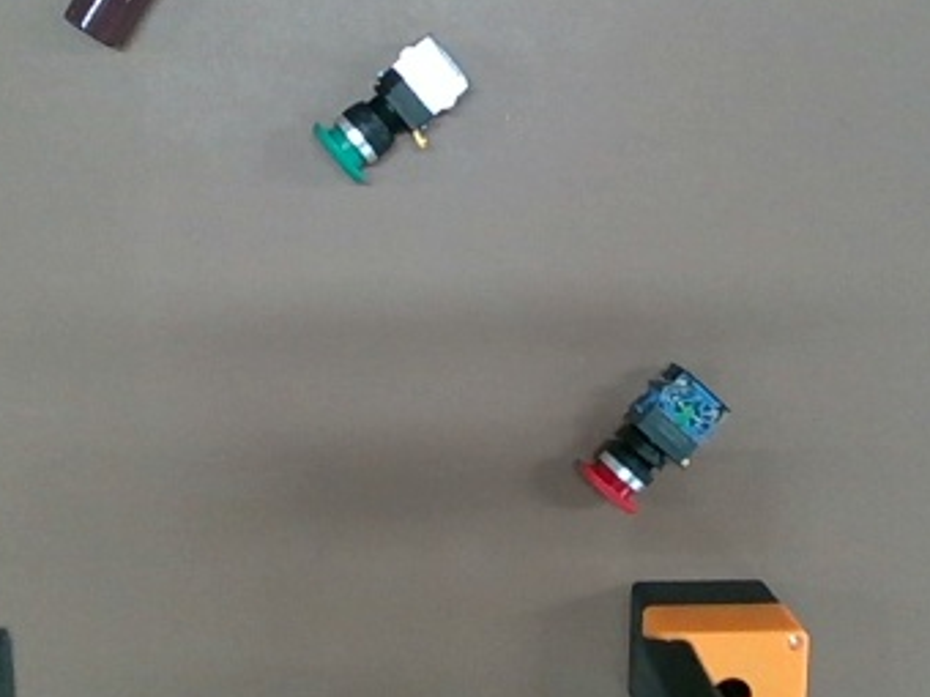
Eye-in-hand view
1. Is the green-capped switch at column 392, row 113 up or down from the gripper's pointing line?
up
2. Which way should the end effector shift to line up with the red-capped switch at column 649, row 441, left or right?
right
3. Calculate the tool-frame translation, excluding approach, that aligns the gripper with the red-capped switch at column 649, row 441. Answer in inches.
right: 5.7 and down: 2.9
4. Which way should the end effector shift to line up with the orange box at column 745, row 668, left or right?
right
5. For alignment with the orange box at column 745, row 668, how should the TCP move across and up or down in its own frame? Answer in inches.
right: 7.4 and down: 7.2
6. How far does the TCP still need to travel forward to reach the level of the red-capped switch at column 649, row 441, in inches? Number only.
15.3
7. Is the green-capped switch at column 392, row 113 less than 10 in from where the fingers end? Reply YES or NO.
NO
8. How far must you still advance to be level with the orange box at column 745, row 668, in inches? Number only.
13.9
